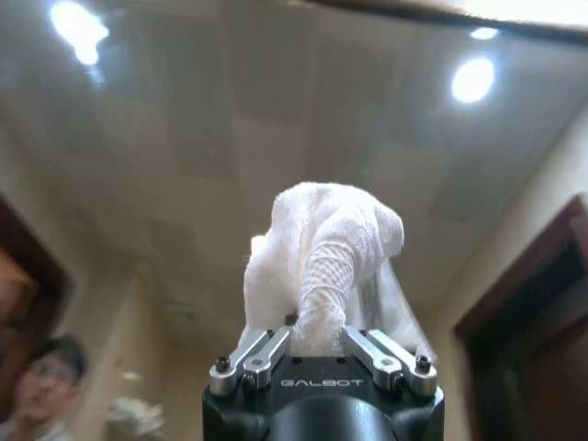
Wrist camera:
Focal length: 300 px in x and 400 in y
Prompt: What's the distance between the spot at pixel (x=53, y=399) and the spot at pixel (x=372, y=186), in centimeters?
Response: 133.2 cm.

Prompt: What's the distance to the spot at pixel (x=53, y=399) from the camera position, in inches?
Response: 40.4 in.

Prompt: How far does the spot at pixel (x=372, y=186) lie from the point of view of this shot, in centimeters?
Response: 126.0 cm.

